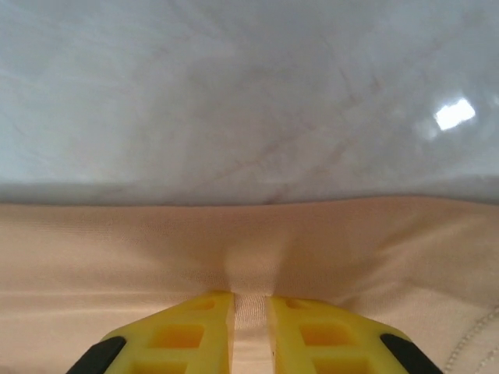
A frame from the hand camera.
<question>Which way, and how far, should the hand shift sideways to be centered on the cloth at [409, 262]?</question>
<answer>Roughly 1.6 inches right for the cloth at [409, 262].</answer>
